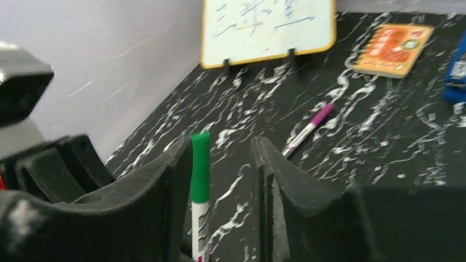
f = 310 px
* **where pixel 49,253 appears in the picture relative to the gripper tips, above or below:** below
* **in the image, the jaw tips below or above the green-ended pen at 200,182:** above
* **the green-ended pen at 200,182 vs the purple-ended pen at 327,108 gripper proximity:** the green-ended pen
